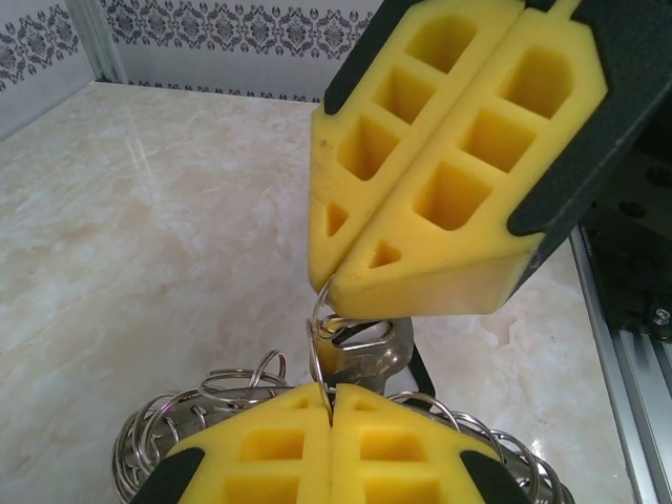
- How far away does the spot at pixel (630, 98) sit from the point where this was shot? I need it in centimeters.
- Approx. 6.1 cm.
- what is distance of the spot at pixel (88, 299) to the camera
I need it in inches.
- Approx. 14.0 in.
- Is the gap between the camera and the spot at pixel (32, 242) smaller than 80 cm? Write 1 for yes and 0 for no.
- 1
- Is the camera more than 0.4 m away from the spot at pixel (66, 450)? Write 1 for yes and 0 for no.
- 0
